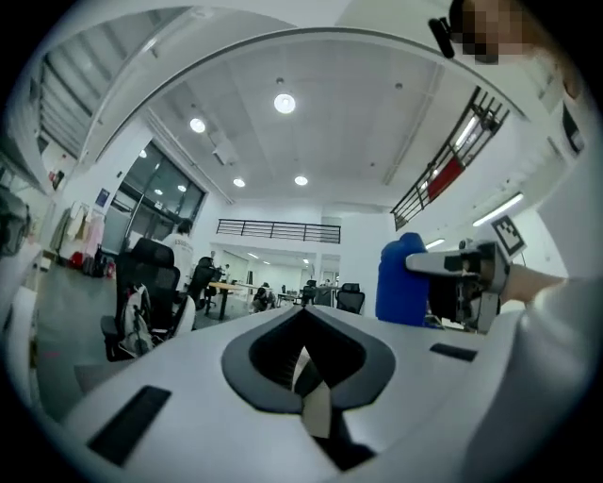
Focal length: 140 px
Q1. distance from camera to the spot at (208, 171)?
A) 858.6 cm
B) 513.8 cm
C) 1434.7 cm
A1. B

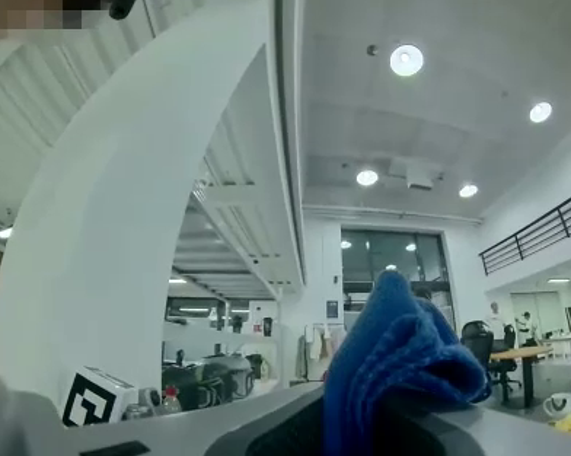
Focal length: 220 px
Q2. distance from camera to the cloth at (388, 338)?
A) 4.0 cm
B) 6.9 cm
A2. B

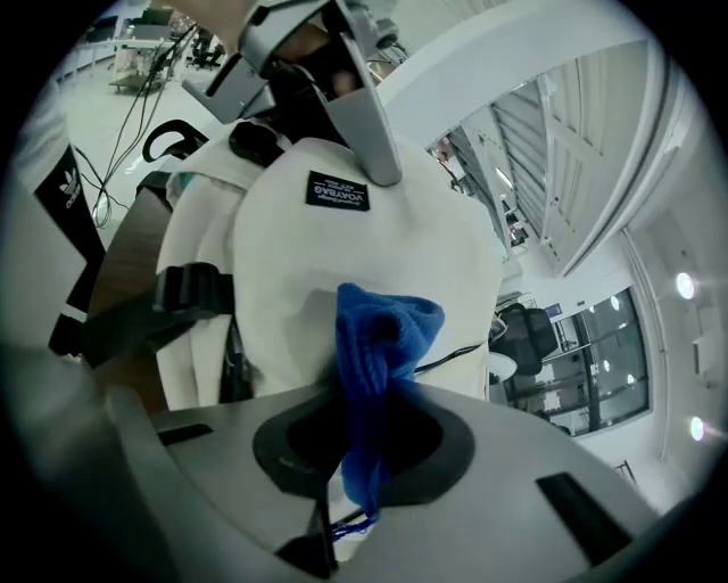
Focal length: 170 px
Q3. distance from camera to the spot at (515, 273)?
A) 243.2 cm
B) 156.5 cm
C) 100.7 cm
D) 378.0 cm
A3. D

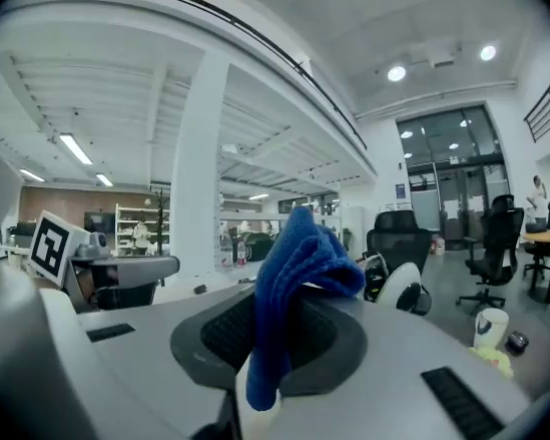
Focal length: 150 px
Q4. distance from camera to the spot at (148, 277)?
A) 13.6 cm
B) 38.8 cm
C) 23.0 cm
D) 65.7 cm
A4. A

